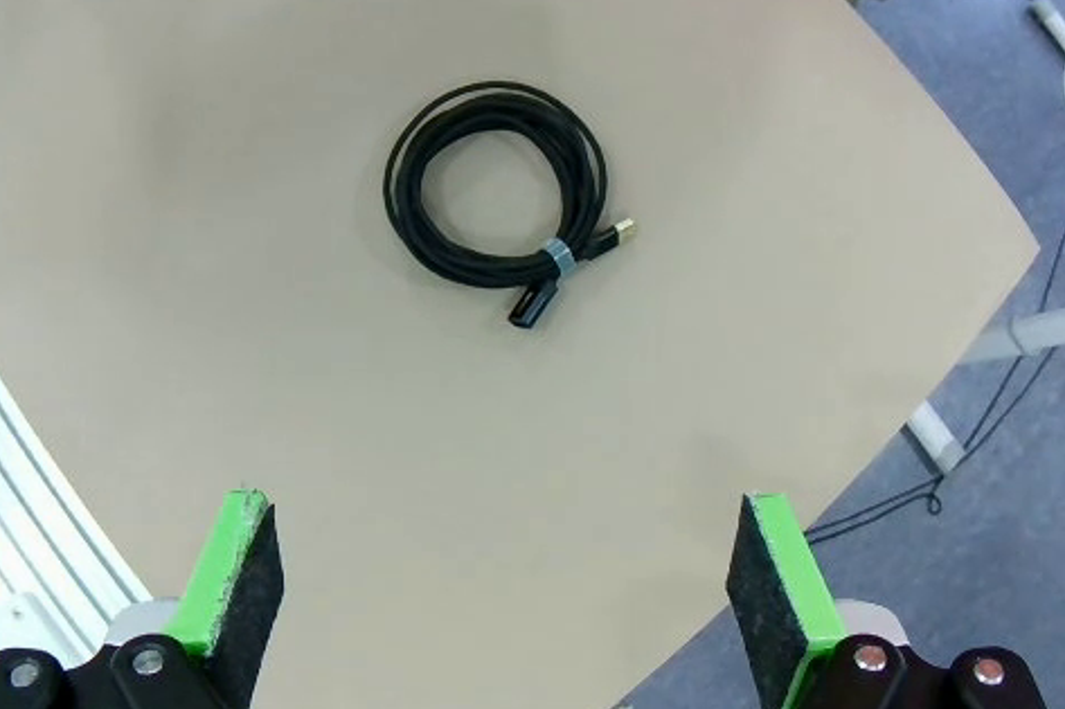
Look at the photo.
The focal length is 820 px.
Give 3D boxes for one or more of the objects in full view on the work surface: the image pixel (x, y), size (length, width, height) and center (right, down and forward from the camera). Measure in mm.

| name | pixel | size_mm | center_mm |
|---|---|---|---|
| coiled black cable | [573, 149] | [133, 127, 25] | [-16, -93, 465] |

